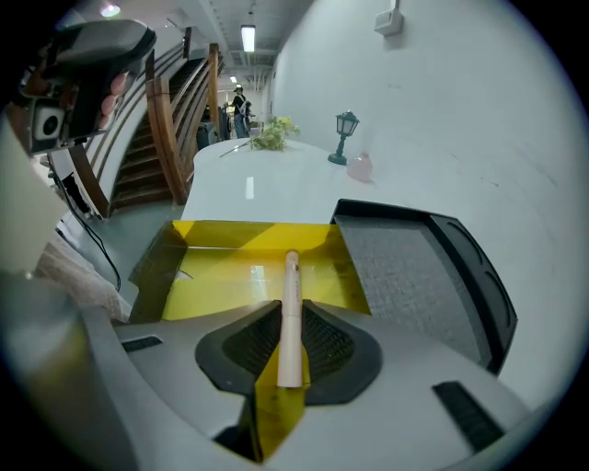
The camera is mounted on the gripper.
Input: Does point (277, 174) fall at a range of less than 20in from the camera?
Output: yes
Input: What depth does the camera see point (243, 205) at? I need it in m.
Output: Its depth is about 0.238m.
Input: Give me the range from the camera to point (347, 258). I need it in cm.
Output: 17.4cm from the camera.
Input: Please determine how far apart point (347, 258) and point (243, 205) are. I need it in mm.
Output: roughly 193mm
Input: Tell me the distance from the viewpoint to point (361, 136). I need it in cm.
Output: Looks like 44.6cm.
